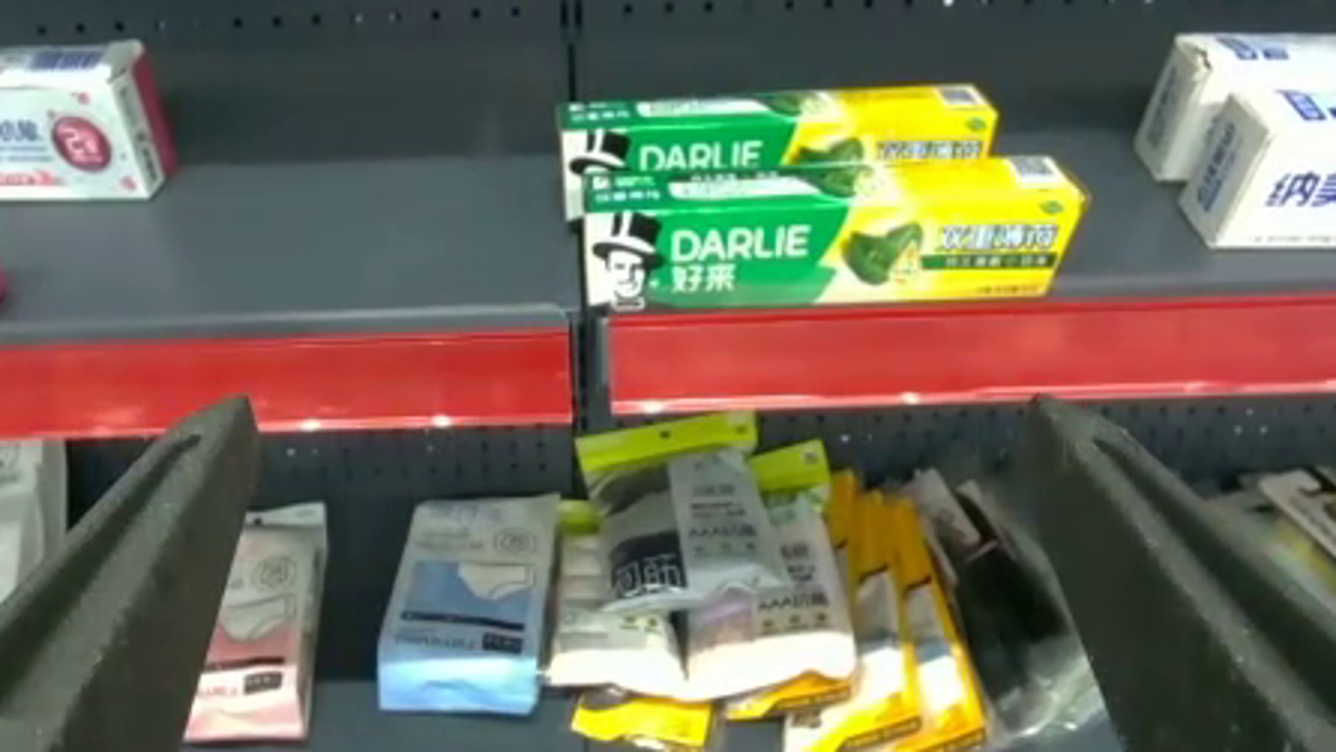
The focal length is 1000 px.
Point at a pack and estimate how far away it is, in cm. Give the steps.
Position in the image: (462, 630)
Edge pixels: (394, 593), (545, 612)
Apparent size = sqrt((545 - 394)**2 + (612 - 593)**2) = 152 px
Actual size ~ 12.0 cm
Distance from the camera = focal length * actual size / apparent size = 1000 * 12.0 / 152 = 78.9 cm
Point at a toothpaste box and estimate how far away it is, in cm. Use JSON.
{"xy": [43, 124], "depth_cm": 46.9}
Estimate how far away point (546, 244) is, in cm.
44.8
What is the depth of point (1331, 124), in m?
0.39
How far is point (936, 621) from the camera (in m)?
0.73
